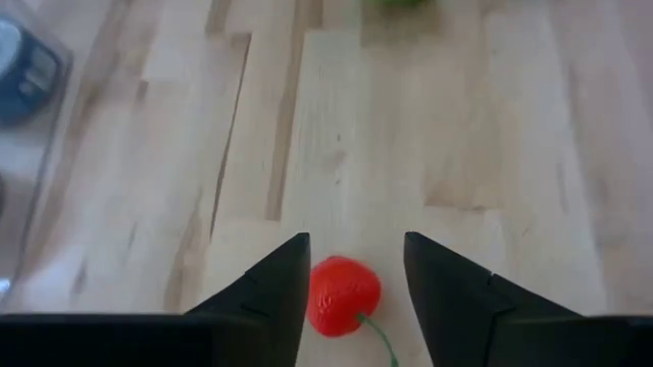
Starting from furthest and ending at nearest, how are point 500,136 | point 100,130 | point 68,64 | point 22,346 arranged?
point 68,64 > point 100,130 > point 500,136 > point 22,346

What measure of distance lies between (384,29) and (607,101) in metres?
0.15

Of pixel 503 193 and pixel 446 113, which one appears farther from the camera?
pixel 446 113

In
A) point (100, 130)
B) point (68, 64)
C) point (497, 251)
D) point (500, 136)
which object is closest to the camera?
point (497, 251)

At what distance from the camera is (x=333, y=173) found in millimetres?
212

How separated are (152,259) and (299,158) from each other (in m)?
0.11

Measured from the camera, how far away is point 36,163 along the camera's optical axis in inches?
9.73

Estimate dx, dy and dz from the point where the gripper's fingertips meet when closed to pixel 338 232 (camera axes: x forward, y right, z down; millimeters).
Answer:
(89, -5, 9)

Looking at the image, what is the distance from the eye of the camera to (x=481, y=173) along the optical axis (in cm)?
19.9

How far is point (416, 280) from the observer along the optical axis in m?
0.09

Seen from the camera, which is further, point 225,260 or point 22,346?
point 225,260

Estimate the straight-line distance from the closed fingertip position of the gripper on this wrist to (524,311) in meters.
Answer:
0.06

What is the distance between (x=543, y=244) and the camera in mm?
181

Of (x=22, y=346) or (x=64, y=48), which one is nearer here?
(x=22, y=346)

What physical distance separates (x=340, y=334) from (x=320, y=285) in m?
0.03

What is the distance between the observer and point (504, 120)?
0.687ft

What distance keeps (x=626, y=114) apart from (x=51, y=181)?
39.0 centimetres

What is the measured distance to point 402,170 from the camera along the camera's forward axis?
0.21 m

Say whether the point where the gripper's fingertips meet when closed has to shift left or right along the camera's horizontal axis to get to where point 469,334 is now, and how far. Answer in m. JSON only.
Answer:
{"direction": "right", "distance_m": 0.018}

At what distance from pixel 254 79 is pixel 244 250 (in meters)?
0.13

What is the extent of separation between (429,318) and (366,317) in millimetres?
83

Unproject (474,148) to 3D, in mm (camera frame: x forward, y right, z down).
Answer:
(206, 91, -24)

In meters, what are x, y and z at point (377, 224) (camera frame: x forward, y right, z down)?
(0.197, 0.028, 0.023)

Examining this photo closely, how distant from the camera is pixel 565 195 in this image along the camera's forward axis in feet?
0.62

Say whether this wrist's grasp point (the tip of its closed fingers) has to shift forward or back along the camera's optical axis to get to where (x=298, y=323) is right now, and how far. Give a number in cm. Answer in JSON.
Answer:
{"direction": "back", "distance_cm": 2.6}

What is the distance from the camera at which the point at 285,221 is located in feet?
0.67

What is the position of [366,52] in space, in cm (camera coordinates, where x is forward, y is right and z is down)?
(24.3, 2.8, -9.9)
